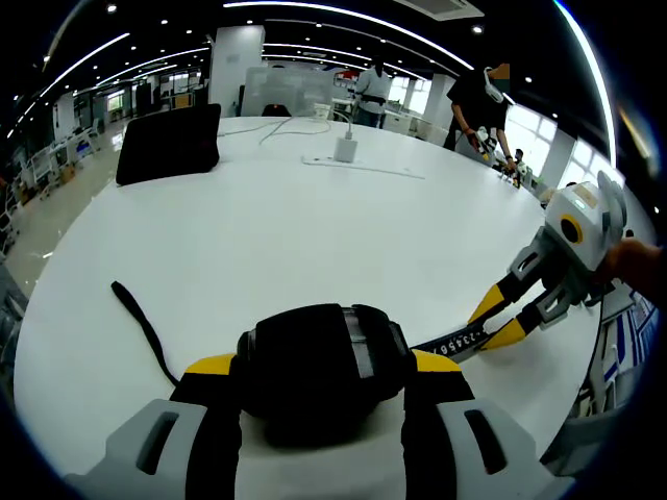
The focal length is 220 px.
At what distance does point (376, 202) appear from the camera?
350 mm

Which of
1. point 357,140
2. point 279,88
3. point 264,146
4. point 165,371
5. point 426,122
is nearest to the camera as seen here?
point 165,371

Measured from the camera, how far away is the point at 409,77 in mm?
4500

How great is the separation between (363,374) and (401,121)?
3973 mm

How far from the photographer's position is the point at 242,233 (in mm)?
243

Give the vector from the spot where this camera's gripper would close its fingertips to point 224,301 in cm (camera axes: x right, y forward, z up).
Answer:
(-9.5, 6.2, 1.7)

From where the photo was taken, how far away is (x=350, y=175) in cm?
41.7

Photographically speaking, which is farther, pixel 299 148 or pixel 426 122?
pixel 426 122

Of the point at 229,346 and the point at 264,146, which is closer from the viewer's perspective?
the point at 229,346

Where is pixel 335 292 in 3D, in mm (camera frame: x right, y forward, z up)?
(6, 205, -35)

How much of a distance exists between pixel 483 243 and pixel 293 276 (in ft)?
1.112

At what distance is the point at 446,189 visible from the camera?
1.615ft

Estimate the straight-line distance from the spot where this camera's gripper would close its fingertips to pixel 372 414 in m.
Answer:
0.066

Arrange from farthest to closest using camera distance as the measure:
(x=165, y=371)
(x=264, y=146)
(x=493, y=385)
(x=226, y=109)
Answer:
(x=226, y=109) > (x=264, y=146) > (x=493, y=385) > (x=165, y=371)

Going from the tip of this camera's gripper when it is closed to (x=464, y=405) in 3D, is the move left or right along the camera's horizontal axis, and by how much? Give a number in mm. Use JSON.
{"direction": "right", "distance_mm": 45}

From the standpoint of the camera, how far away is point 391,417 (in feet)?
0.414

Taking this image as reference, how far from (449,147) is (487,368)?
1498 mm

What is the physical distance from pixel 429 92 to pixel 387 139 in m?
5.913

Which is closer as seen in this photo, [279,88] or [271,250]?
[271,250]

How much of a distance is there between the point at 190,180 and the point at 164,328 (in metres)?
0.287

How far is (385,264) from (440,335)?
0.332 ft

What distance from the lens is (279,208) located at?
0.291m

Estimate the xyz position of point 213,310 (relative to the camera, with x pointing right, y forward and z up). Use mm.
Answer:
(-99, 168, -48)

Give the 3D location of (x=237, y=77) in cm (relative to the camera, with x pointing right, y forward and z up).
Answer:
(-193.9, 325.5, 376.7)

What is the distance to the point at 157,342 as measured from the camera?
12.7 centimetres

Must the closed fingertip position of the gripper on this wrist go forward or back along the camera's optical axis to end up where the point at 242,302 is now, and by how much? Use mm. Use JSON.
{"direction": "forward", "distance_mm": 65}

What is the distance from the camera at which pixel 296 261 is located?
0.226m
